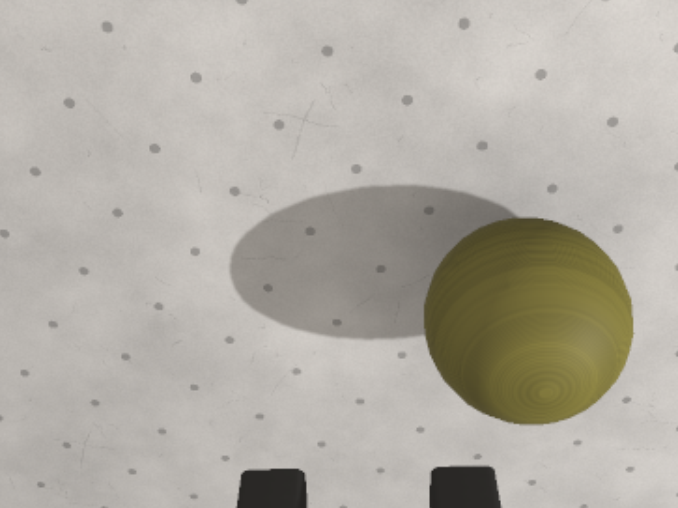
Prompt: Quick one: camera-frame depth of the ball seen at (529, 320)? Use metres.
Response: 0.232

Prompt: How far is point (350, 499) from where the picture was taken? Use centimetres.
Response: 37.0

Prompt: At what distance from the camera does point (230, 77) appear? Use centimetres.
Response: 25.4

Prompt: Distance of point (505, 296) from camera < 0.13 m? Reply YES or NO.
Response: NO.

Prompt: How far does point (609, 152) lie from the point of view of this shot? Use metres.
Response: 0.265

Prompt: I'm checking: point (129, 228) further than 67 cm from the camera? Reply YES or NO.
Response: NO.

